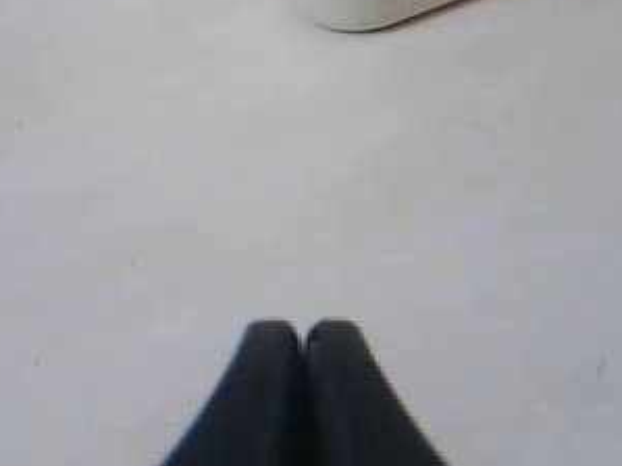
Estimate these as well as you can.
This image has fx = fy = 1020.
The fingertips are 26.3 centimeters off the table.
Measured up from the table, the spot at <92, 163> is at 0.0 centimeters.
